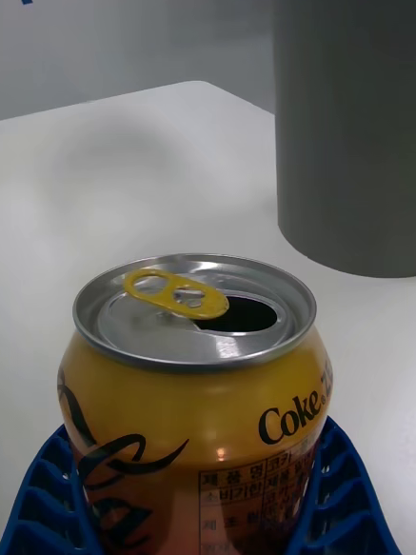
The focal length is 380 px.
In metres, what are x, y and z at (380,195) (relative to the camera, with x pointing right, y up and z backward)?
(0.116, 0.055, -0.255)

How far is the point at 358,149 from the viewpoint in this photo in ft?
0.789

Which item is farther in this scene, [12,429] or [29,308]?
[29,308]

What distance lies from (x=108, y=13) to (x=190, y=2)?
29.7cm

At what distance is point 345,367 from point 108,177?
1.187ft

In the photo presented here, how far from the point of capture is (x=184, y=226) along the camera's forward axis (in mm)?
376

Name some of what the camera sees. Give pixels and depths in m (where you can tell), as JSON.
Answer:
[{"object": "gray bin", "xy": [353, 126], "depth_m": 0.233}, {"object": "can", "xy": [196, 402]}]

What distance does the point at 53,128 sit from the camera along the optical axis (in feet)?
2.017

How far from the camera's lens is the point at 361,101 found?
221 millimetres

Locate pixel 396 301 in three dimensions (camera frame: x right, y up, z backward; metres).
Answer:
(0.141, -0.018, -0.282)

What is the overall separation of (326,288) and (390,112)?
0.131 m

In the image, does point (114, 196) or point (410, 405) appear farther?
point (114, 196)

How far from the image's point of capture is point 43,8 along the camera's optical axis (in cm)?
119.9

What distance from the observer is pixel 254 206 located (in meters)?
0.397

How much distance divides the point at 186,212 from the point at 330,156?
0.176m

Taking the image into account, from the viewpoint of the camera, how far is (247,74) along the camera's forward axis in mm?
1566

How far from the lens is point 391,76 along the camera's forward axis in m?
0.205
